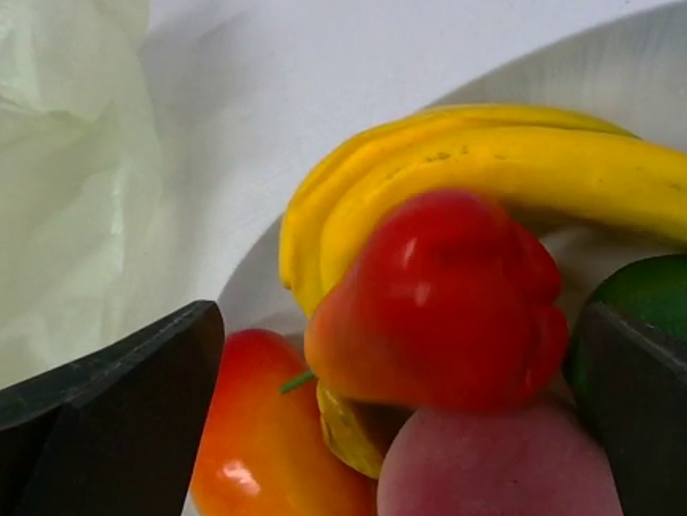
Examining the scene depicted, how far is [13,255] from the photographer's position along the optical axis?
330mm

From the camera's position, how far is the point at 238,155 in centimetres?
32.2

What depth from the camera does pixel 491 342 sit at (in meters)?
0.152

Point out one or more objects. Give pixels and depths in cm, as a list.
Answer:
- grey plate (643, 49): 22.8 cm

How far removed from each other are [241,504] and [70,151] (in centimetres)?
18.5

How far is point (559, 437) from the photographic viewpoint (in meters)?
0.171

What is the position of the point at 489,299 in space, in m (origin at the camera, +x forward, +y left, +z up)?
(0.152, -0.037, -0.011)

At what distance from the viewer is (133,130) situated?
1.023ft

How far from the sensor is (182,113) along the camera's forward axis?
1.123 ft

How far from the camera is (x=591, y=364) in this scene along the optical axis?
0.449 ft

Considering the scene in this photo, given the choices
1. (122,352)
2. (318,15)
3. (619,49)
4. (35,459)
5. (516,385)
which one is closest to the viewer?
(35,459)

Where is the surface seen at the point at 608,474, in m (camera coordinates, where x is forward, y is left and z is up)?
(0.171, -0.076, -0.062)

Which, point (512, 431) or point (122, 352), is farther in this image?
point (512, 431)

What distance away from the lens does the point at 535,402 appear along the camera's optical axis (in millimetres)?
175

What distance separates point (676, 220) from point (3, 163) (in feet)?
0.902

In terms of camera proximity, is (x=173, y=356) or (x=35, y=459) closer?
(x=35, y=459)

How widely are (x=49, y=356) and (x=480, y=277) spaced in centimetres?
26.3
